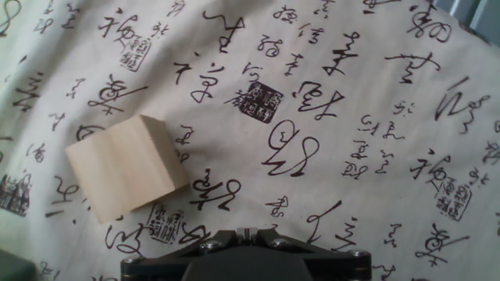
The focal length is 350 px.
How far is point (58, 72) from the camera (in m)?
0.308
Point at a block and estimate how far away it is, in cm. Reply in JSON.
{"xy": [129, 170], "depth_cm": 25.0}
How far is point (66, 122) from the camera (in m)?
0.303
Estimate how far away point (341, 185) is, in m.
0.304
